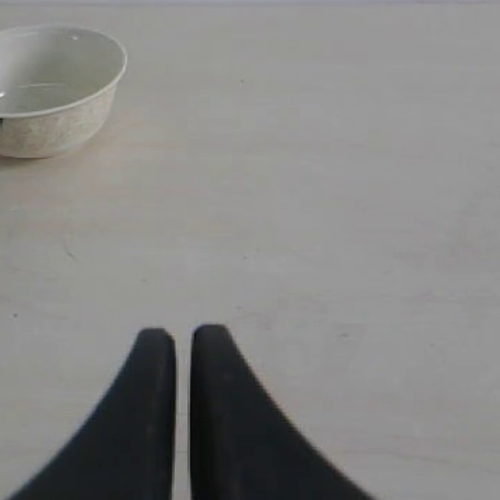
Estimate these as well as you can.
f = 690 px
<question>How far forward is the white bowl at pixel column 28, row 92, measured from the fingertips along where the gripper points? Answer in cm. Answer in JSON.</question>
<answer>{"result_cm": 39.6}</answer>
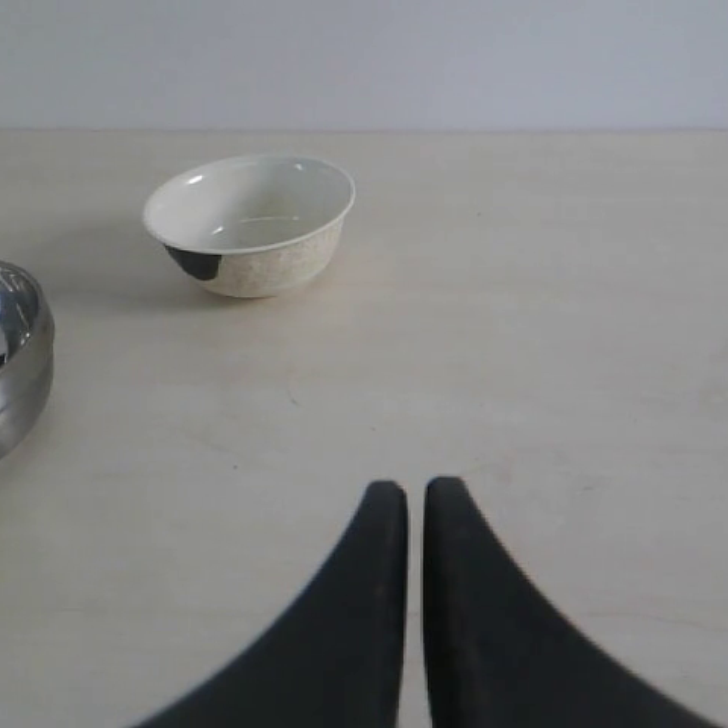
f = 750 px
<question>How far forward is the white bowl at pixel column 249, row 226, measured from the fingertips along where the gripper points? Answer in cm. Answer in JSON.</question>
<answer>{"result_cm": 39.6}</answer>
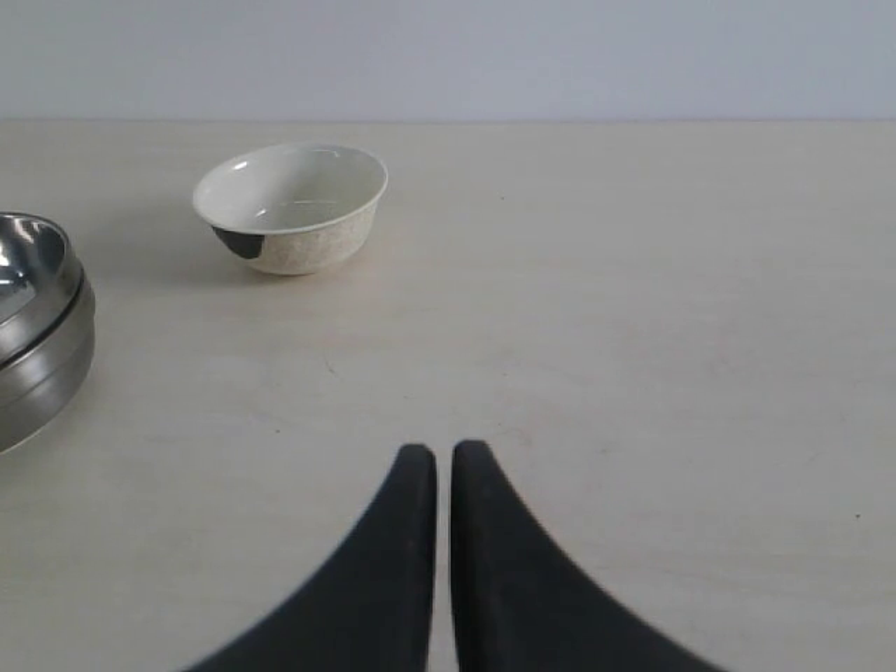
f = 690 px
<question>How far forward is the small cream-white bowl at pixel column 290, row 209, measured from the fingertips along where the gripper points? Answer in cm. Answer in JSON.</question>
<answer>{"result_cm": 39.6}</answer>
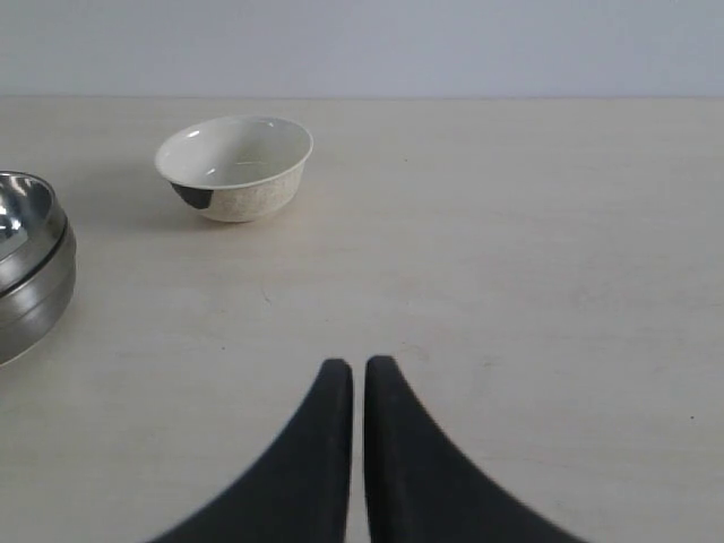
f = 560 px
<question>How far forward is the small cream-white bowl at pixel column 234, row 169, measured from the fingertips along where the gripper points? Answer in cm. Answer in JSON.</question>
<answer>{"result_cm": 39.6}</answer>
